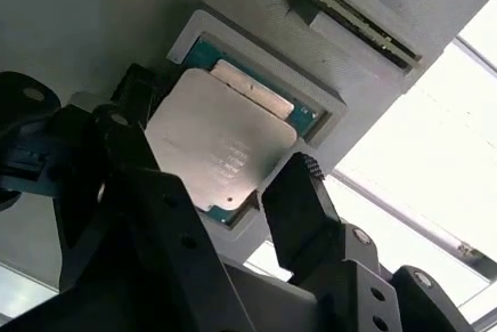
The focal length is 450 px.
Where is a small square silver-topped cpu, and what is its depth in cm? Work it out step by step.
Position in the image: (211, 137)
Opposite edges: (161, 105), (263, 180)
Apparent span = sqrt((263 - 161)^2 + (180 - 105)^2) = 127 px
Actual span ≈ 4.2 cm
Distance from the camera = focal length * actual span / apparent span = 450 * 4.2 / 127 = 14.9 cm
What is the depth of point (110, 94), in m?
0.153
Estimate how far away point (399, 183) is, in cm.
17.6
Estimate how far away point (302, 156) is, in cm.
14.7
